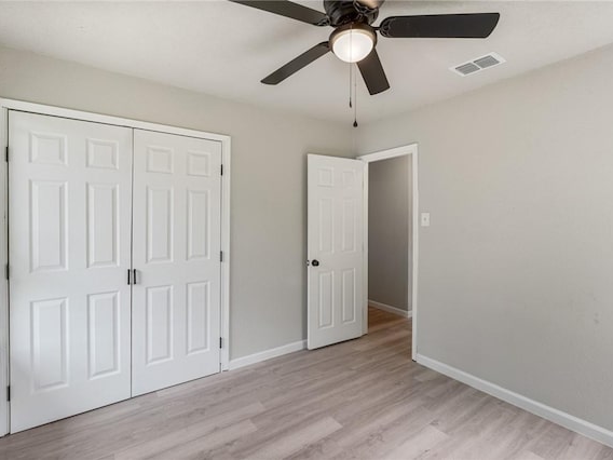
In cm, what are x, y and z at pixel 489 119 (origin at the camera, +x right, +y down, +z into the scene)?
(148, -90, 260)

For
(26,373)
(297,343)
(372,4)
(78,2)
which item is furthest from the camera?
(297,343)

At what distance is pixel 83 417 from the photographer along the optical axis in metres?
2.29

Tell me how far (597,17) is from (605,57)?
1.37 ft

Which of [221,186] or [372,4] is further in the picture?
[221,186]

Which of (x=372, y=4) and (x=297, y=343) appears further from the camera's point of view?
(x=297, y=343)

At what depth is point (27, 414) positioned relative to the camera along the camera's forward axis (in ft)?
7.07

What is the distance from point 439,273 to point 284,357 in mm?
1729

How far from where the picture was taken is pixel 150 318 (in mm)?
2601

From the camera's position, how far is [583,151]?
2.12 meters

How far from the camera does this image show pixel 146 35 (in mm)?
1967

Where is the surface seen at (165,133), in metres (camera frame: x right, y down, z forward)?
(-1.15, -0.79, 2.64)

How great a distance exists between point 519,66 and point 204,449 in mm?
3297

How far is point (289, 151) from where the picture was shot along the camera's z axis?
3.35 m

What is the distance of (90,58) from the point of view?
2247mm

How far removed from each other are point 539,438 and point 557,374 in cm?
46

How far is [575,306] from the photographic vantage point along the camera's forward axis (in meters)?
2.16

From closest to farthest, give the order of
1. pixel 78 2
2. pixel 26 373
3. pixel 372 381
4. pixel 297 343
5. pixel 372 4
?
pixel 372 4 < pixel 78 2 < pixel 26 373 < pixel 372 381 < pixel 297 343

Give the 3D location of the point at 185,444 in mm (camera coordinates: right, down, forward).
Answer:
(-754, 1332, 2011)

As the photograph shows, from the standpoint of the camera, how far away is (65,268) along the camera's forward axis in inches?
89.3

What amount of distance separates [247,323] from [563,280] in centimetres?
256

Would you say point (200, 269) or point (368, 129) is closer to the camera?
point (200, 269)

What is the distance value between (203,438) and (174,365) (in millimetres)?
816
